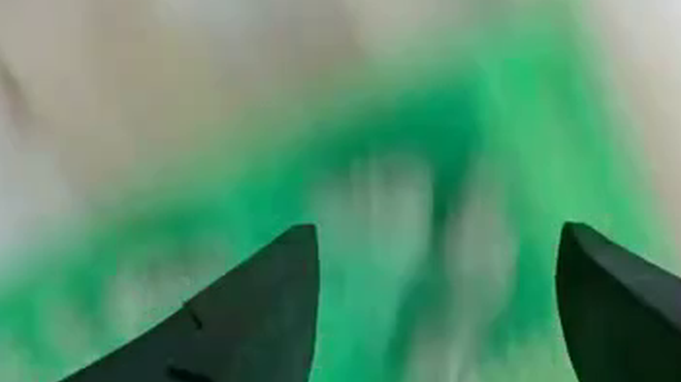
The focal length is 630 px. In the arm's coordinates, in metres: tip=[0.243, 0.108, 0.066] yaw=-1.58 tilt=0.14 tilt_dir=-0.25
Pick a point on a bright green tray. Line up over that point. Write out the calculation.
Bright green tray: pixel (501, 103)
Where the gripper would land: (419, 160)
Error right in the picture: about 0.024 m
Error up in the picture: about 0.016 m
Picture right, in the arm's axes = (cos(yaw), sin(yaw)) = (cos(-1.58), sin(-1.58)) = (-0.009, -1.000)
Picture up, in the arm's axes = (-sin(yaw), cos(yaw)) = (1.000, -0.009)
Move = error right * picture right + error up * picture up = 0.024 * (-0.009, -1.000) + 0.016 * (1.000, -0.009) = (0.016, -0.024) m
Target = tip + move = (0.243, 0.108) + (0.016, -0.024) = (0.259, 0.084) m
Length of the move = sqrt(0.016^2 + (-0.024)^2) = 0.029 m
Already lined up (within 0.02 m)? 0.029 >= 0.02, so no
